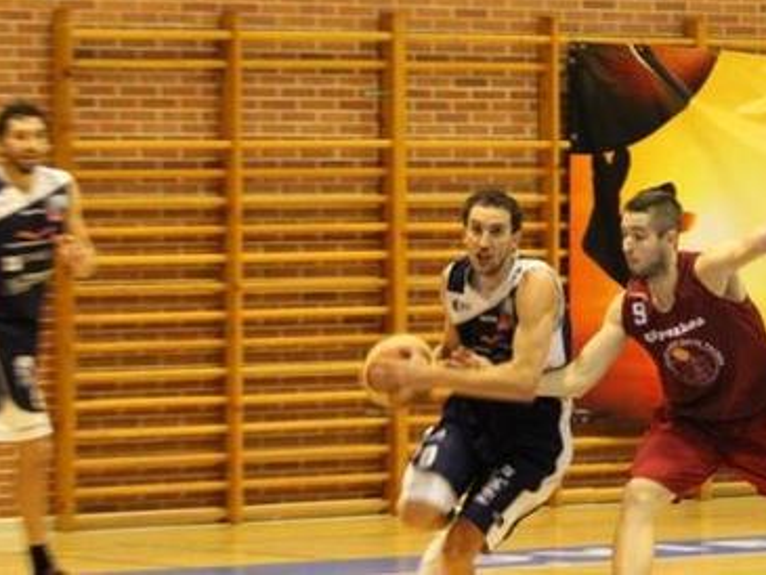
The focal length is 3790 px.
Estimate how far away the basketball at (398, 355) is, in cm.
1208.9
